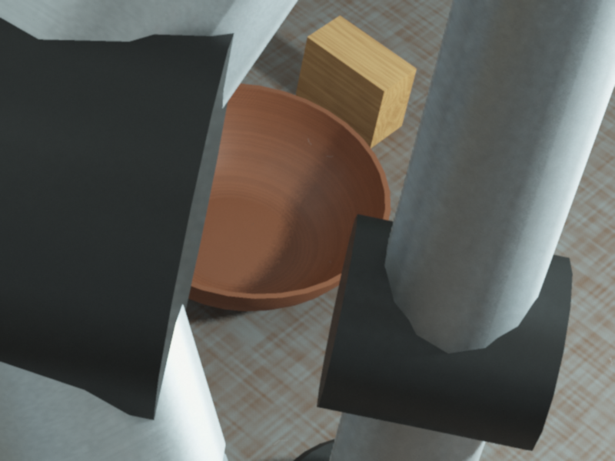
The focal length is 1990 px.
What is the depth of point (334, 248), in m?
1.060
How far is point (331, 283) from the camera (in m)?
0.998
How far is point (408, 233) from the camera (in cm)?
75.4
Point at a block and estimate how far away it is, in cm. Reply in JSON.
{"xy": [356, 79], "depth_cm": 111.3}
